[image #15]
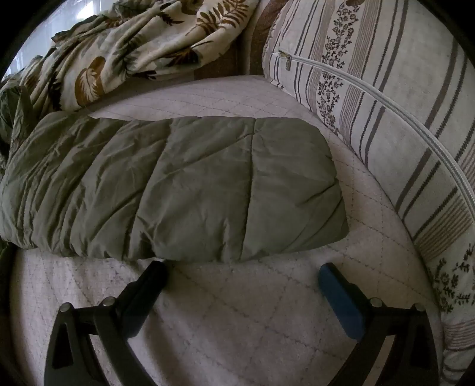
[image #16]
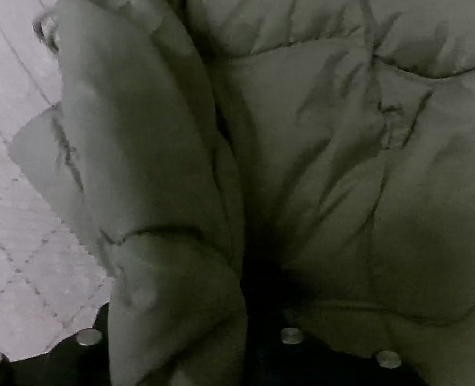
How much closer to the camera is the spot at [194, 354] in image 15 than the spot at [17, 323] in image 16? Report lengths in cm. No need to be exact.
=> 3 cm
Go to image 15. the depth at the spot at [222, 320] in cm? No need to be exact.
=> 10 cm
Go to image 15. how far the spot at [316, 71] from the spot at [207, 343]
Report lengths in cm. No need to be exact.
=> 29 cm
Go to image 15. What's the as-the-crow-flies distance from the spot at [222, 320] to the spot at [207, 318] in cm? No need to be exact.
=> 1 cm
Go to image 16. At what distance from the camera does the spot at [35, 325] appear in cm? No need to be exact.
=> 12 cm
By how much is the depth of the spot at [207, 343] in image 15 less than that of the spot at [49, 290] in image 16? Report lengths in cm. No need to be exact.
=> 4 cm
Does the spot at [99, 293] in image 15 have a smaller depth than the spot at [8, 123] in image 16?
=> yes
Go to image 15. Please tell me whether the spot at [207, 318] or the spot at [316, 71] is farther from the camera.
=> the spot at [316, 71]
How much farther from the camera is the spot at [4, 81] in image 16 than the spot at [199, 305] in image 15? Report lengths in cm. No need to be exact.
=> 5 cm
